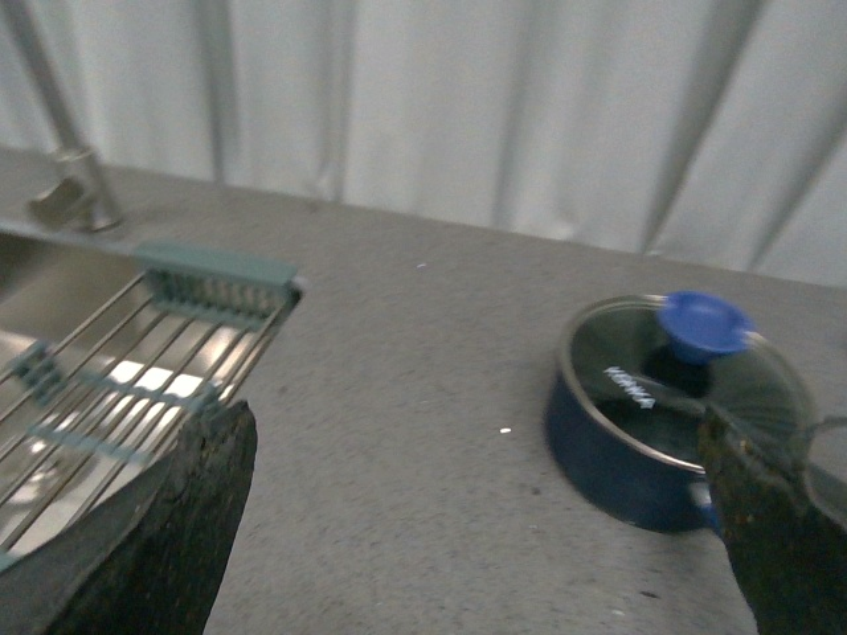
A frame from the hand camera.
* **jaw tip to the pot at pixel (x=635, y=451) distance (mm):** 258
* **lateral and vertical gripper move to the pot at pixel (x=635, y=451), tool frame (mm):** 121 right / 161 down
